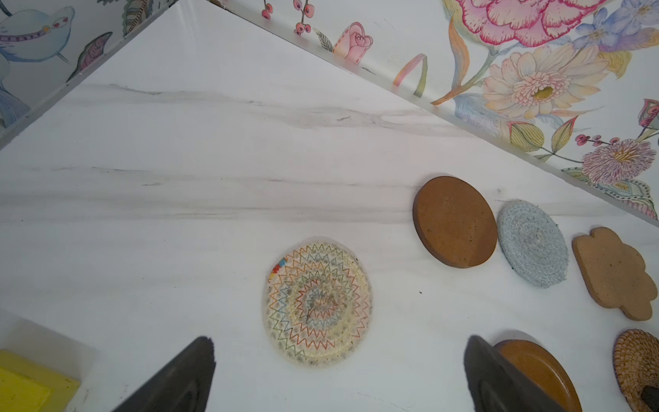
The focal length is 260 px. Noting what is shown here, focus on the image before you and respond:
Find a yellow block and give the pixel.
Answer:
[12, 392]

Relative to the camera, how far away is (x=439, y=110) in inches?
16.32

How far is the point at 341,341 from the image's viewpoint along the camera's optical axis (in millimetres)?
236

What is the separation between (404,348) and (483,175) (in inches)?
9.80

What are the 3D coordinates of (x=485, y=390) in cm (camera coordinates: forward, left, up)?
(8.2, -5.0, -5.6)

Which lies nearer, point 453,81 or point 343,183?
point 343,183

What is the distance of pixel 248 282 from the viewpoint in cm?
24.3

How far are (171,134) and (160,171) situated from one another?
0.142ft

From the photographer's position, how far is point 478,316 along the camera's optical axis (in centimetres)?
27.3

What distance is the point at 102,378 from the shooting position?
19.7 cm

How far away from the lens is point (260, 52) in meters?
0.36

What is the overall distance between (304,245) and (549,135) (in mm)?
418

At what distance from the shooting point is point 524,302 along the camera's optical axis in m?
0.29

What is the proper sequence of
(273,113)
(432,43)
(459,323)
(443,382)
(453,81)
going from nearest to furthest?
1. (443,382)
2. (459,323)
3. (273,113)
4. (432,43)
5. (453,81)

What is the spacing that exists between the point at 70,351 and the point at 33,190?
13.6 cm

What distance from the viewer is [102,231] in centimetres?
23.5

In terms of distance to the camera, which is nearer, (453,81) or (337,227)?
(337,227)

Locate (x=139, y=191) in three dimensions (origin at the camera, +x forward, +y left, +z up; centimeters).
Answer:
(25.4, 17.9, 1.3)
